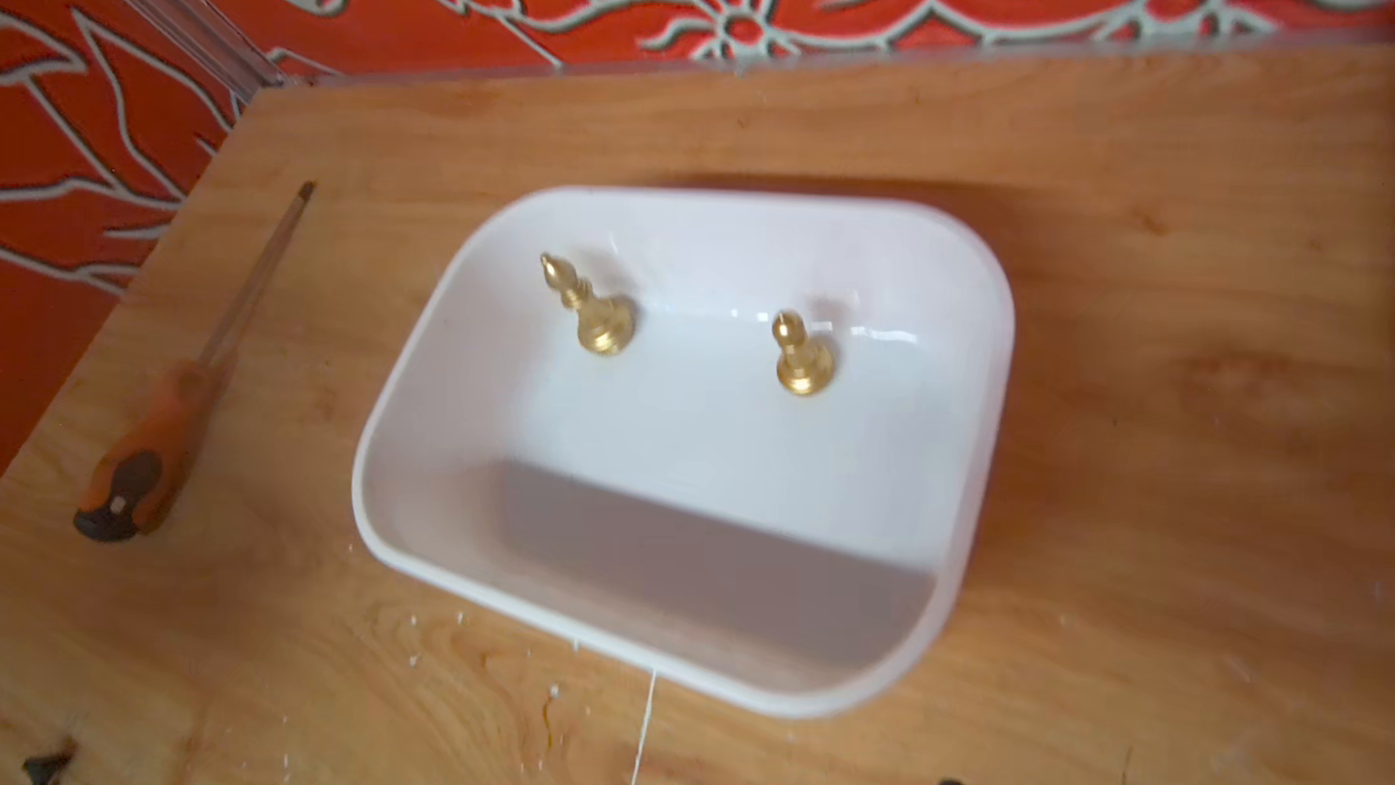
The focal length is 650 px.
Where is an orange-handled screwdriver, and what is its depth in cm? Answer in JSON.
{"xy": [139, 475], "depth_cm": 38.8}
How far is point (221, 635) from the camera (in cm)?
34.8
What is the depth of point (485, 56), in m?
0.508
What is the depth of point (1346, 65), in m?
0.275
